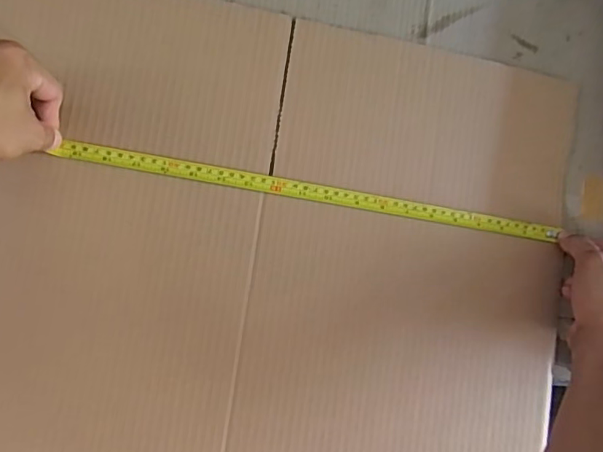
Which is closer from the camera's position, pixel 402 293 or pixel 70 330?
pixel 70 330

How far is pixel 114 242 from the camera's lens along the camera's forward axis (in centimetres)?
42.9

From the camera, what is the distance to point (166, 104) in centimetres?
44.5

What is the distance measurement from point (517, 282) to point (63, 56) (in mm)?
480

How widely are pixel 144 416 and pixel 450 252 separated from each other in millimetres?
322

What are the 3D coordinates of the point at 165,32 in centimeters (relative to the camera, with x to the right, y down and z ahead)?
(-12.7, -18.0, 45.1)

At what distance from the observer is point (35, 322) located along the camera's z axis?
1.382 ft

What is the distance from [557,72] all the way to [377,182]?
241 mm

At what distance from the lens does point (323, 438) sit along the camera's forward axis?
0.443 meters

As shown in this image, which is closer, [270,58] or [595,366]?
[595,366]

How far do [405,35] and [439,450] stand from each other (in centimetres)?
40.7

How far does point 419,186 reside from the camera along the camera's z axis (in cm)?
48.2

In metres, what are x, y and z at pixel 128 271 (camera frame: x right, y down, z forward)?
(-0.154, 0.041, 0.430)

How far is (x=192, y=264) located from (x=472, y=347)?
280mm

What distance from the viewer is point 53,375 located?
42.1 centimetres

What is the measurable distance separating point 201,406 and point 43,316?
15.9cm

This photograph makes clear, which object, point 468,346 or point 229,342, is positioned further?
point 468,346

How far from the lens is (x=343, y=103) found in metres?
0.474

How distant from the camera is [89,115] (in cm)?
43.0

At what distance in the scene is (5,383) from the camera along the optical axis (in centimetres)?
41.5

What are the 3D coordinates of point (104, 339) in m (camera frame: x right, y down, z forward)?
(-0.174, 0.100, 0.426)
